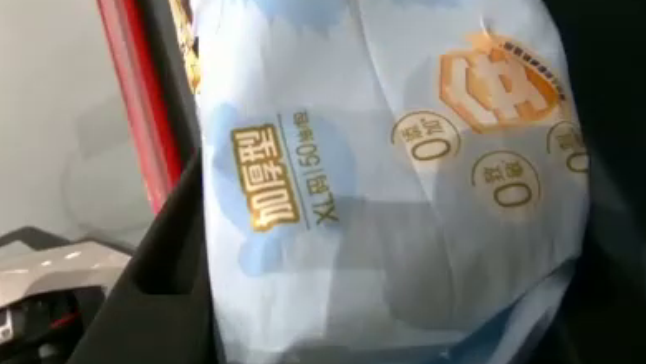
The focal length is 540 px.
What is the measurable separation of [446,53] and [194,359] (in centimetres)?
6.0

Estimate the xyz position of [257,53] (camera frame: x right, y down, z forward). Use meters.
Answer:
(-0.010, -0.021, 0.086)

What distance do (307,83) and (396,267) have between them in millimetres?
31

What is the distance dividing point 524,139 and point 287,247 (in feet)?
0.13

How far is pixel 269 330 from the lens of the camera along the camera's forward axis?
75 mm

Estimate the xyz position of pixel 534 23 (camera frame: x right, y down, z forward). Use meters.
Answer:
(0.036, -0.027, 0.092)

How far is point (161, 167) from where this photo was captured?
0.20 m

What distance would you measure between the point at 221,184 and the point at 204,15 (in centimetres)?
3.5

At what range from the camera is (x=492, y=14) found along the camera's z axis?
0.301 feet

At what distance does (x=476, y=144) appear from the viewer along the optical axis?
82 millimetres

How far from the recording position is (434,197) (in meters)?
0.08

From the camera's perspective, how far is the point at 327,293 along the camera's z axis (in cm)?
7.5

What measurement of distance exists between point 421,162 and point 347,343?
0.090 feet

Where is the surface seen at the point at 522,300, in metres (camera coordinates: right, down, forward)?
(0.029, 0.017, 0.080)

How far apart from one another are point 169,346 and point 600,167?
16.4 centimetres

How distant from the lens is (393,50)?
8.8 centimetres

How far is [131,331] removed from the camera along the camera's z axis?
0.255 feet

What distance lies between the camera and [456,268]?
0.249 ft
